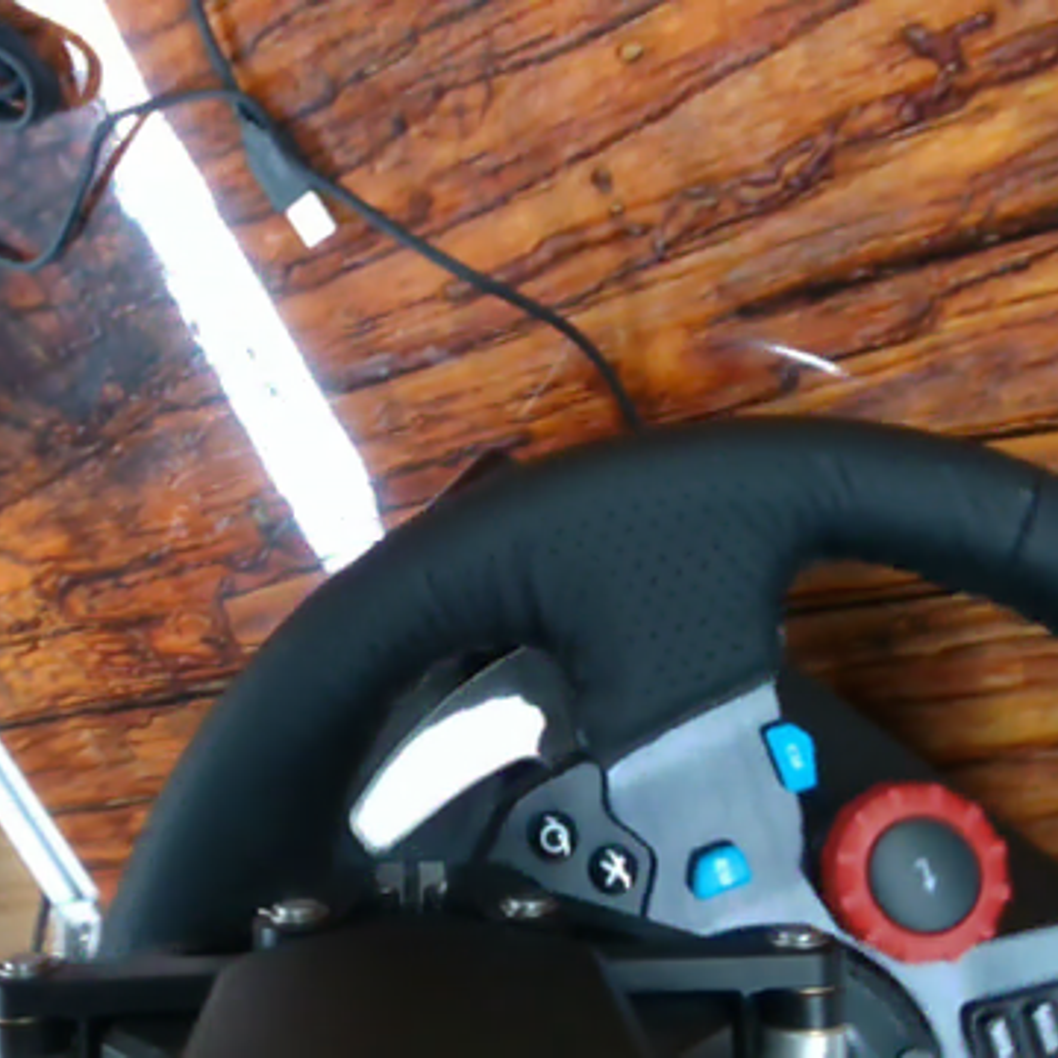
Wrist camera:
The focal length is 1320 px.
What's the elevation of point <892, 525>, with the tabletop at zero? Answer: 4.5 inches
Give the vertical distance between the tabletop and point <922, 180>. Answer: 0.0 inches
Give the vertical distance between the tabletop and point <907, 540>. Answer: 4.5 inches
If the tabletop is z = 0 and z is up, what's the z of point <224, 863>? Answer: 7.7 inches
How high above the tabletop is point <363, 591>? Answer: 6.1 inches
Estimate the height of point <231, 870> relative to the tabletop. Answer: 7.7 inches
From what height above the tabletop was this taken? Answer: 13.6 inches
